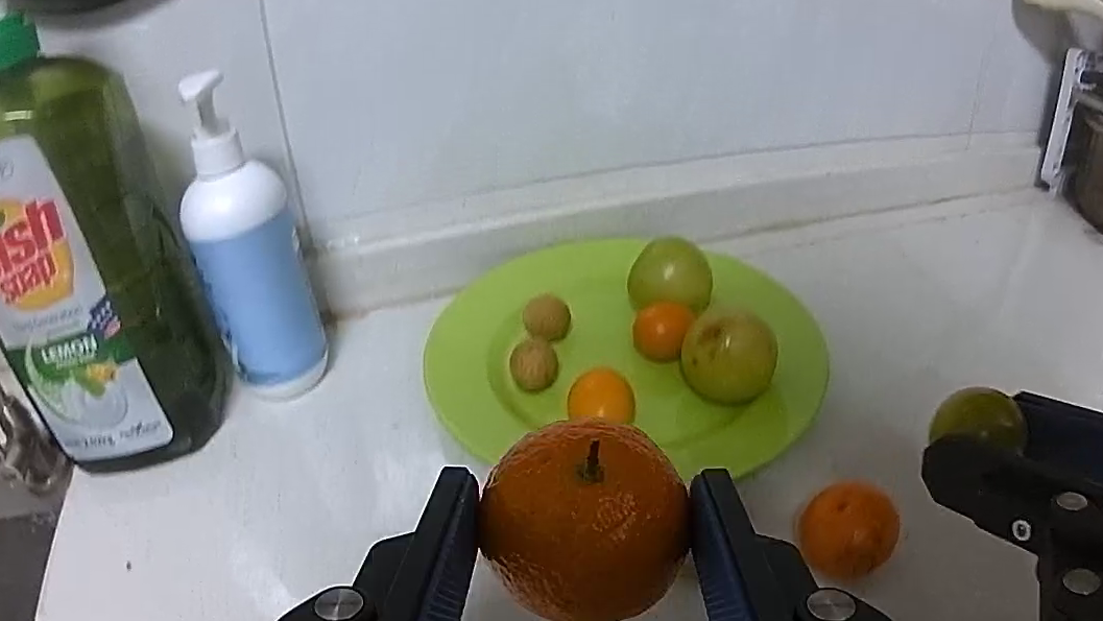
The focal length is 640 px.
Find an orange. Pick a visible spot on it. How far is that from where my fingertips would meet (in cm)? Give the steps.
Where the fingertips would meet: at (581, 488), depth ≈ 13.1 cm
Orange: at (581, 505), depth ≈ 10.0 cm
Forward = object depth − fingertip depth = 10.0 − 13.1 = -3.1 cm
Right of the fingertips ≈ 0.0 cm
Down from the fingertips ≈ -0.5 cm
Total distance = √(forward² + right² + down²) = √((-3.1)² + 0.0² + (-0.5)²) = 3.1 cm
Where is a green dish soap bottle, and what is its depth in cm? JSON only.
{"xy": [82, 279], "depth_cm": 22.9}
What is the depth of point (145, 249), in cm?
25.9
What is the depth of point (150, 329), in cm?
26.6
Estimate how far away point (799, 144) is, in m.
0.475
